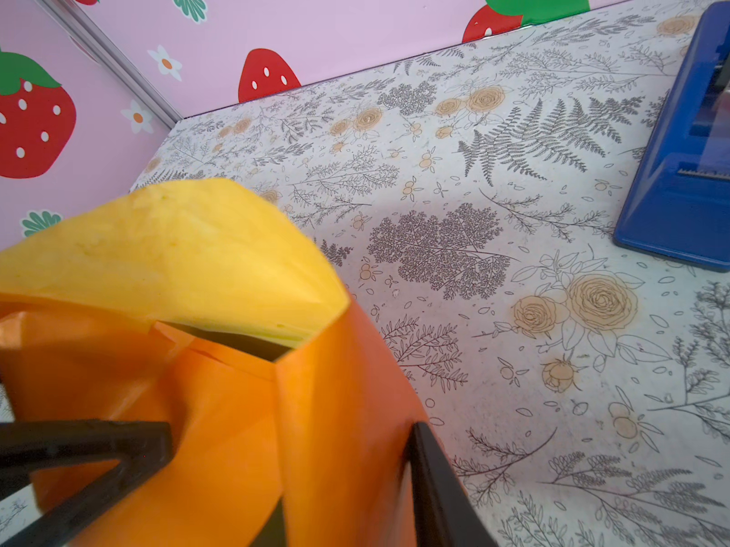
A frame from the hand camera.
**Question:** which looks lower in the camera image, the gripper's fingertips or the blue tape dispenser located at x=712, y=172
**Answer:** the gripper's fingertips

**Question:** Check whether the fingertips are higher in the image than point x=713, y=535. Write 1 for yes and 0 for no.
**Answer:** 1

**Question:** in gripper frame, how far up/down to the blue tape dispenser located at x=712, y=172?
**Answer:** up: 5.7 centimeters

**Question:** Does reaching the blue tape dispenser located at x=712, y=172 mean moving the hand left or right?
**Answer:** right

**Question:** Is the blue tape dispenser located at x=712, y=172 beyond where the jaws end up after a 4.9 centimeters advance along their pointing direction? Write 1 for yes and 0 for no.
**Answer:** 1

